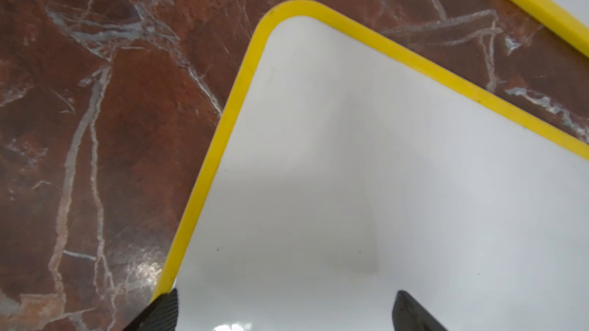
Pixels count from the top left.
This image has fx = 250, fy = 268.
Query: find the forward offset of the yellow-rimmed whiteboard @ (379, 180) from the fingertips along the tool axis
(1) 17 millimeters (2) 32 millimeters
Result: 2
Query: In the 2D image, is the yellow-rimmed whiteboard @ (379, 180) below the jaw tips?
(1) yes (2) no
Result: 2
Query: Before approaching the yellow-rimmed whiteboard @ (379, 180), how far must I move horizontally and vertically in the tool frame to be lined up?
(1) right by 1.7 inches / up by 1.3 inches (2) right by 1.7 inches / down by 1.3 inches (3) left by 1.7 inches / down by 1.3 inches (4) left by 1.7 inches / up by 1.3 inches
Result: 1
